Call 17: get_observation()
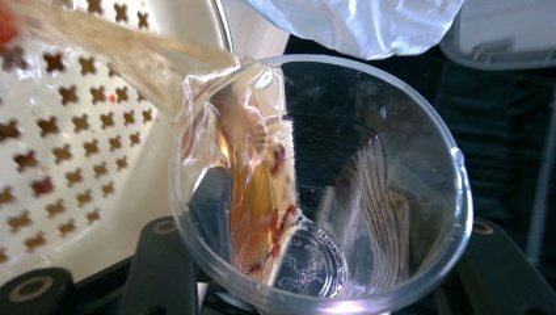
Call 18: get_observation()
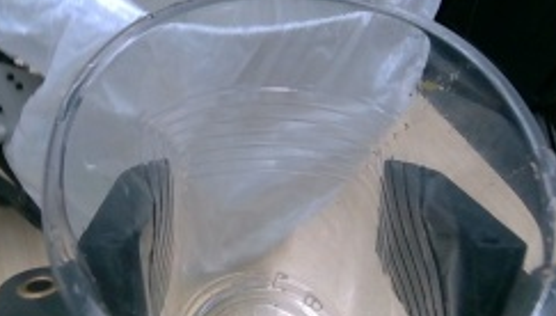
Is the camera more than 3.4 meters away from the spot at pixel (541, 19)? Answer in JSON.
{"answer": false}
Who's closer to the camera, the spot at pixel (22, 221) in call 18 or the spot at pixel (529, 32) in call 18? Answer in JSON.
{"answer": "spot at pixel (22, 221) in call 18"}
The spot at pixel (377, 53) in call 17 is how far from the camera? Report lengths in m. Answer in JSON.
{"answer_m": 0.253}
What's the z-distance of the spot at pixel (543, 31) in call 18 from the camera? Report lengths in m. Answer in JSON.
{"answer_m": 1.647}
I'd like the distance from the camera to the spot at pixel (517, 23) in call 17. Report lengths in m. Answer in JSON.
{"answer_m": 0.257}
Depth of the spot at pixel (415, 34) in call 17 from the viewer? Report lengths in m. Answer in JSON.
{"answer_m": 0.231}
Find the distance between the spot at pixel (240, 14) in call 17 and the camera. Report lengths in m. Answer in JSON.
{"answer_m": 0.397}
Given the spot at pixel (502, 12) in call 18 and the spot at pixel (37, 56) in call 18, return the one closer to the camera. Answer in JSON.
{"answer": "spot at pixel (37, 56) in call 18"}
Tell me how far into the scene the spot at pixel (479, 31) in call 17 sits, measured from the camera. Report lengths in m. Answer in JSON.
{"answer_m": 0.278}
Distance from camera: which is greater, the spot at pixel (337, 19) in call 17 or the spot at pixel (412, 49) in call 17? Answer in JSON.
{"answer": "spot at pixel (412, 49) in call 17"}
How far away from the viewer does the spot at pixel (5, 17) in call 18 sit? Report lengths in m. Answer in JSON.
{"answer_m": 0.196}
